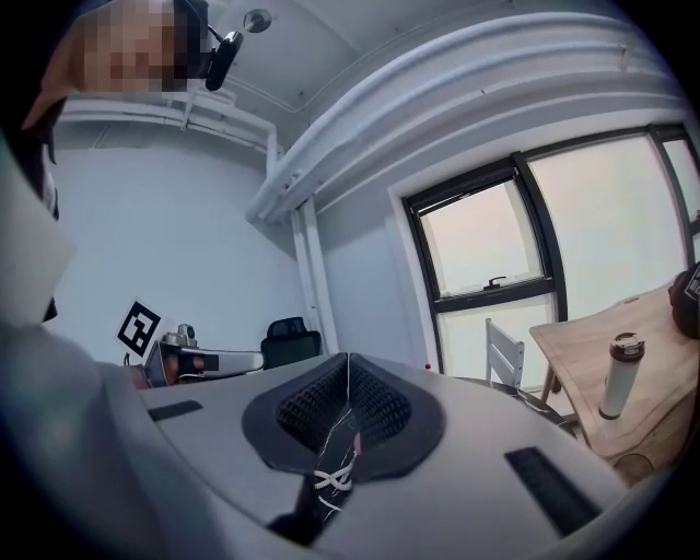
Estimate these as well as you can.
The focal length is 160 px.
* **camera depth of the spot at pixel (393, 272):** 105.9cm.
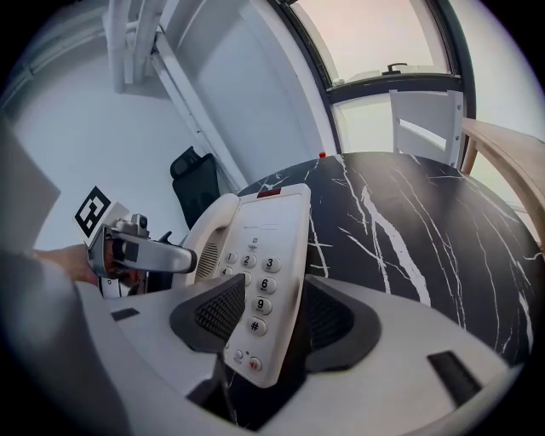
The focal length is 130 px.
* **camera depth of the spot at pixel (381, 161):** 22.3cm.
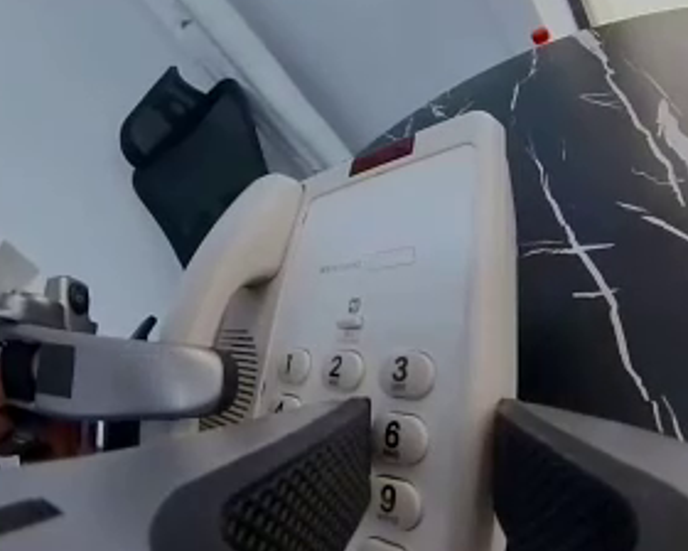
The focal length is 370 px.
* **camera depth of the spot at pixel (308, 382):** 14.1cm.
